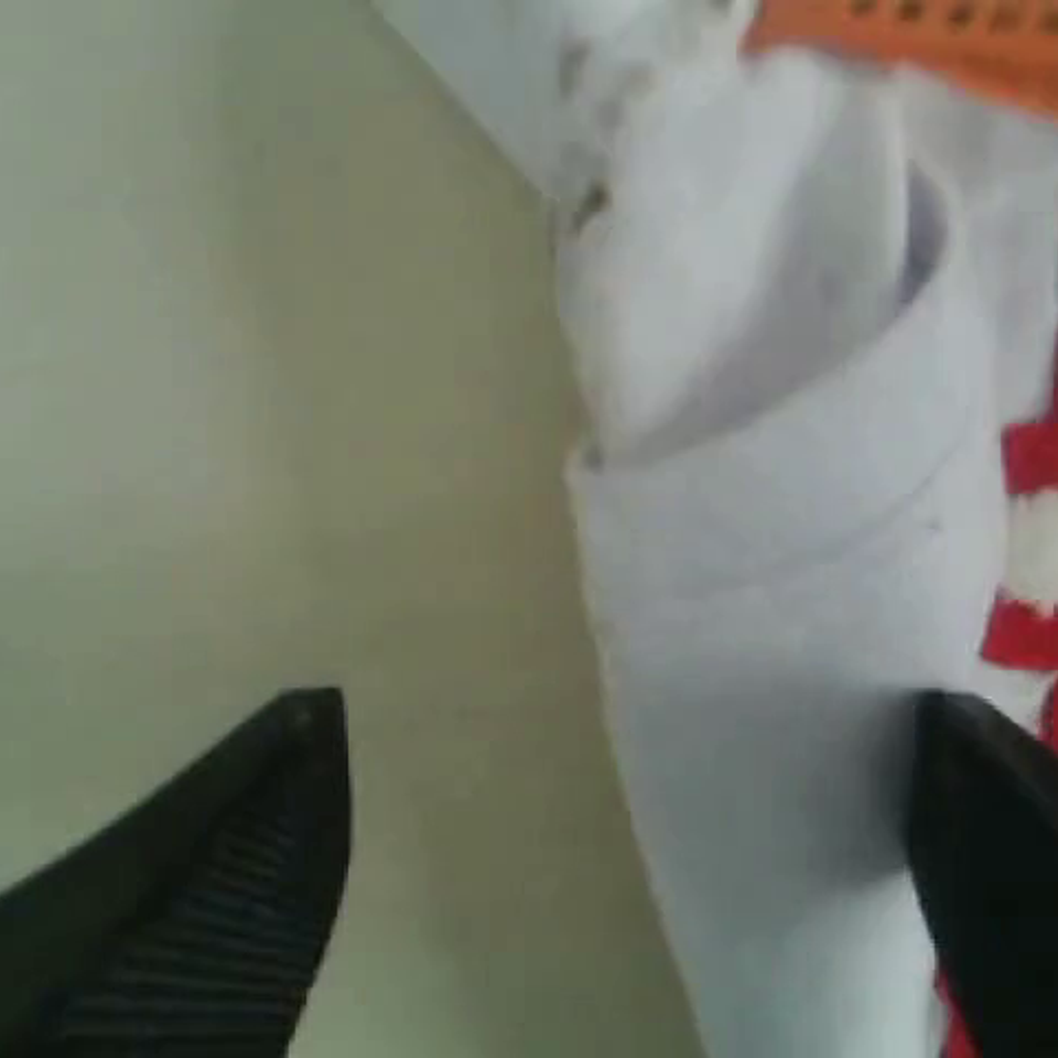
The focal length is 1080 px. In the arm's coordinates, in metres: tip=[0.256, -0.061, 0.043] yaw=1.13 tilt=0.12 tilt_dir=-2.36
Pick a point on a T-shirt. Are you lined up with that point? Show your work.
T-shirt: pixel (787, 574)
Going straight down, the gripper lands at: (643, 757)
Gap right in the image ≈ 0.015 m
Gap up in the image ≈ 0.022 m
Image right, in the arm's axes = (cos(yaw), sin(yaw)) = (cos(1.13), sin(1.13)) = (0.427, 0.904)
Image up, in the arm's axes = (-sin(yaw), cos(yaw)) = (-0.904, 0.427)
Move = gap right * image right + gap up * image up = 0.015 * (0.427, 0.904) + 0.022 * (-0.904, 0.427) = (-0.013, 0.023) m
Goal = tip + move = (0.256, -0.061) + (-0.013, 0.023) = (0.243, -0.038) m
Length of the move = sqrt((-0.013)^2 + 0.023^2) = 0.026 m
Lined up (within 0.02 m)? 0.026 >= 0.02, so no
